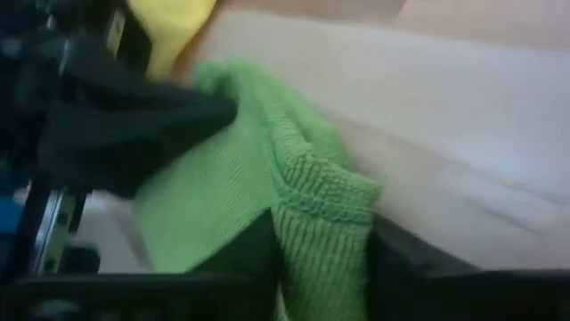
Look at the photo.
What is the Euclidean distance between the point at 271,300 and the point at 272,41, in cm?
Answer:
That's roughly 12.3 cm.
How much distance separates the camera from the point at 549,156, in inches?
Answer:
The point at 549,156 sits about 3.0 in away.
